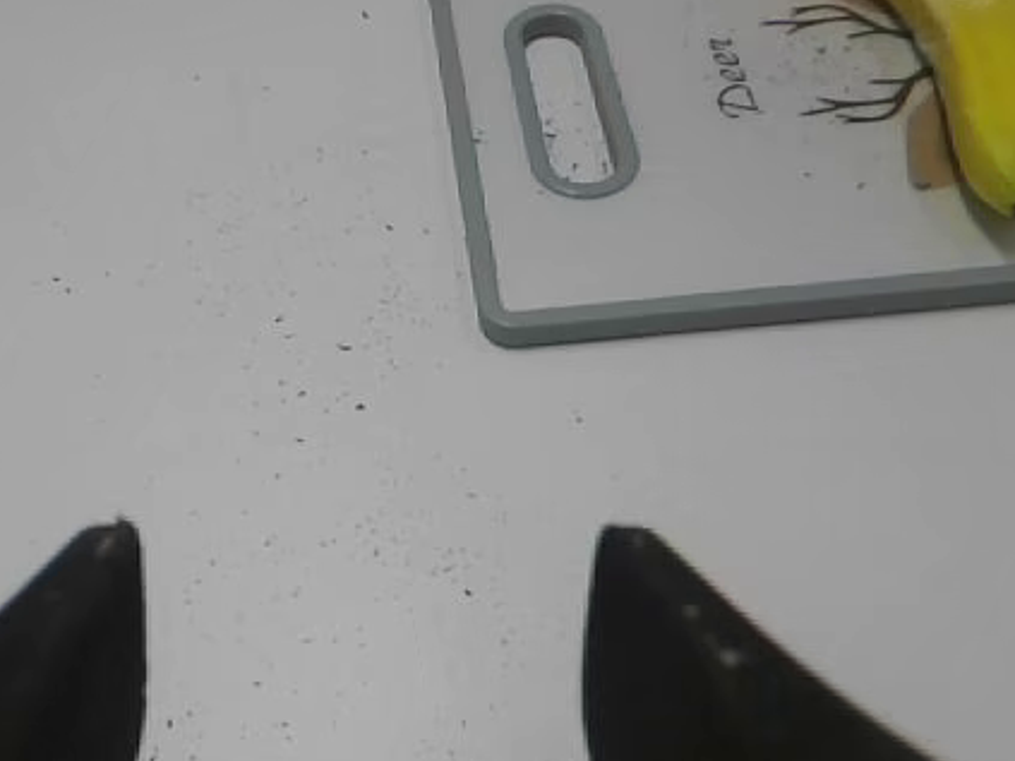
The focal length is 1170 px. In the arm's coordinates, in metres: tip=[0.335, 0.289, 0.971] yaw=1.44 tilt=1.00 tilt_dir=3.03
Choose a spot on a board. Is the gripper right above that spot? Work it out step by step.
Board: pixel (697, 308)
Where the gripper would land: below the picture
Error right in the picture ≈ 0.107 m
Error up in the picture ≈ 0.190 m
Picture right, in the arm's axes = (cos(yaw), sin(yaw)) = (cos(1.44), sin(1.44)) = (0.130, 0.991)
Picture up, in the arm's axes = (-sin(yaw), cos(yaw)) = (-0.991, 0.130)
Move = error right × picture right + error up × picture up = 0.107 × (0.130, 0.991) + 0.190 × (-0.991, 0.130) = (-0.174, 0.131) m
Goal = tip + move = (0.335, 0.289) + (-0.174, 0.131) = (0.161, 0.420) m
Distance to move = √((-0.174)² + 0.131²) = 0.218 m
Lined up (within 0.02 m)? 0.218 ≥ 0.02, so no
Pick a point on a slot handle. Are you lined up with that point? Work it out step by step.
Slot handle: pixel (569, 97)
Where the gripper would land: below the picture
Error right in the picture ≈ 0.078 m
Error up in the picture ≈ 0.302 m
Picture right, in the arm's axes = (cos(yaw), sin(yaw)) = (cos(1.44), sin(1.44)) = (0.130, 0.991)
Picture up, in the arm's axes = (-sin(yaw), cos(yaw)) = (-0.991, 0.130)
Move = error right × picture right + error up × picture up = 0.078 × (0.130, 0.991) + 0.302 × (-0.991, 0.130) = (-0.289, 0.117) m
Goal = tip + move = (0.335, 0.289) + (-0.289, 0.117) = (0.046, 0.406) m
Distance to move = √((-0.289)² + 0.117²) = 0.312 m
Lined up (within 0.02 m)? 0.312 ≥ 0.02, so no
